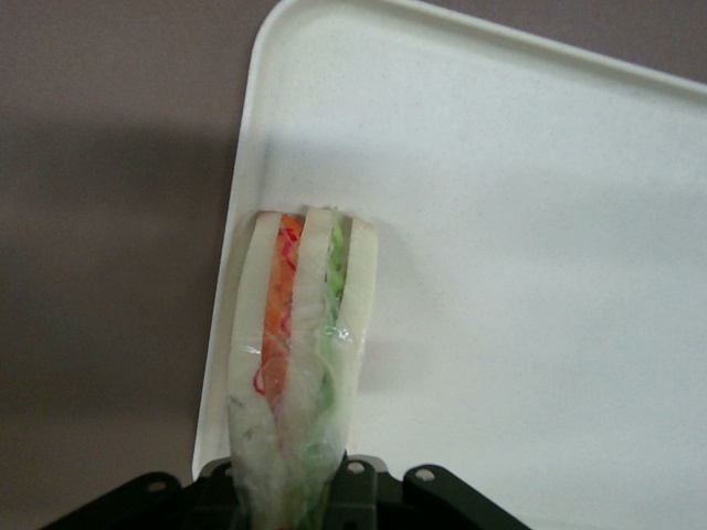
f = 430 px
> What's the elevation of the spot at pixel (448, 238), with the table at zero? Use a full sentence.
Measured up from the table, the spot at pixel (448, 238) is at 0.0cm.
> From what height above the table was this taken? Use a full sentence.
The lens's height over the table is 20.2cm.
